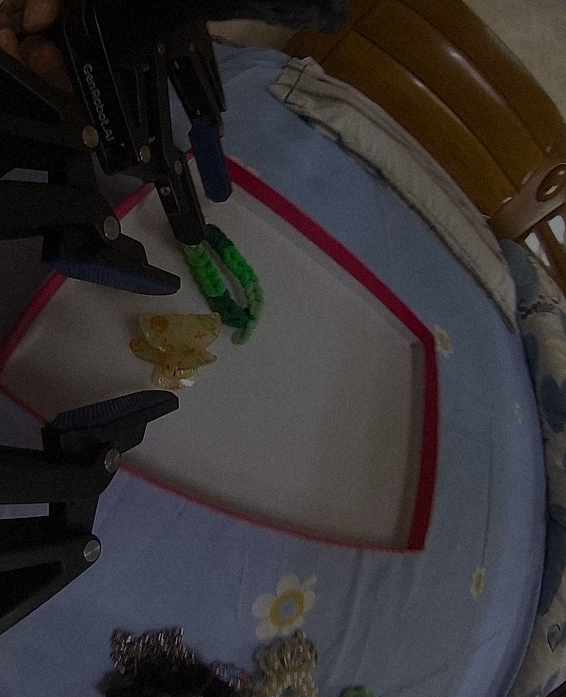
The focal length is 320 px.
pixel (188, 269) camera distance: 0.180m
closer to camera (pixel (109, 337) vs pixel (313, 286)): Pixel (109, 337)
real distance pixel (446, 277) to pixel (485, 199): 0.599m
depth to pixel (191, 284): 0.178m
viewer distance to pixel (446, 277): 0.466m
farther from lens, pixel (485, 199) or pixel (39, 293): Pixel (485, 199)
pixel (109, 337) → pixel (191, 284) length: 0.060m
